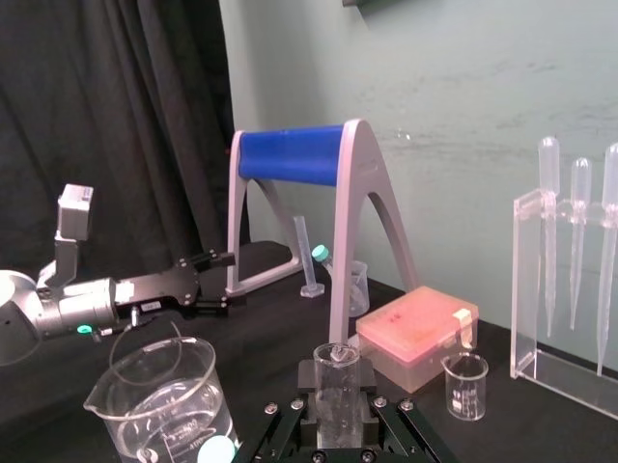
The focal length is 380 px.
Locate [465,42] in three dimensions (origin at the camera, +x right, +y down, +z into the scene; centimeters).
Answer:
(26.8, -34.1, 65.9)

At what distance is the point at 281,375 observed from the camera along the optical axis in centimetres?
45.3

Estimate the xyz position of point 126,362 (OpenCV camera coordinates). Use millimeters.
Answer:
(-155, 104, 316)

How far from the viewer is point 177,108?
3.026 ft

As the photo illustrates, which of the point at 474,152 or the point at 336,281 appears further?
the point at 474,152

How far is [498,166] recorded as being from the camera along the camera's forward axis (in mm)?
681

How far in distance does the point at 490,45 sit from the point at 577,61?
0.140 meters

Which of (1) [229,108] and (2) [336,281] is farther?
(1) [229,108]

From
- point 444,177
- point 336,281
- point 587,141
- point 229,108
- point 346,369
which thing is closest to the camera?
point 346,369

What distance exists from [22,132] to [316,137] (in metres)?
1.018

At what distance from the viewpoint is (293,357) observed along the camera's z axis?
48.4 cm

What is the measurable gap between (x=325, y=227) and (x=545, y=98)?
705mm

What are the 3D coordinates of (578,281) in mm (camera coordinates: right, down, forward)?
(240, 39, 340)

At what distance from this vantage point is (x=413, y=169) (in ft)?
2.765

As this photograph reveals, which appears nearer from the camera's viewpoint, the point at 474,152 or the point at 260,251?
the point at 474,152

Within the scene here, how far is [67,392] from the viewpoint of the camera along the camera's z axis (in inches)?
19.37

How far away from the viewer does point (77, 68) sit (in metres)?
1.061

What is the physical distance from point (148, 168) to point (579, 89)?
3.233 ft

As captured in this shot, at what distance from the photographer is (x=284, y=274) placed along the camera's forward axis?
2.353 ft

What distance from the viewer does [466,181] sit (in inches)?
29.30

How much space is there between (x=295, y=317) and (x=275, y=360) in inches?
3.87

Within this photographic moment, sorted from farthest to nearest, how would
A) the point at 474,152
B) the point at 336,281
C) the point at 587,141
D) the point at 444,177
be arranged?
the point at 444,177 → the point at 474,152 → the point at 587,141 → the point at 336,281

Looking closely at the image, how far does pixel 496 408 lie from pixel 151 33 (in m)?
0.999
